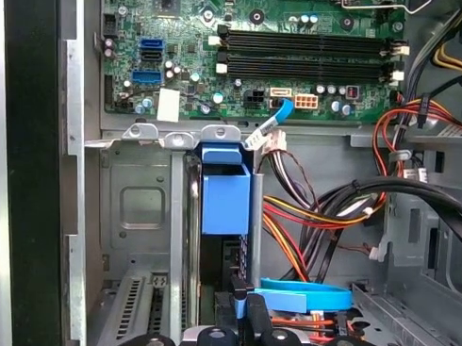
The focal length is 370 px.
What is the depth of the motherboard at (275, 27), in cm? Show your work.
Real size ≈ 24.4 cm
Edges: (103, 24), (403, 30)
Size in the image = √((403 − 103)² + (30 − 24)²) = 300 px
Distance from the camera = focal length × real size / size in the image = 370 × 24.4 / 300 = 30.1 cm
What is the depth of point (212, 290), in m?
0.173
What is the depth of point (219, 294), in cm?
16.7
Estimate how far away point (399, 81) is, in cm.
31.5
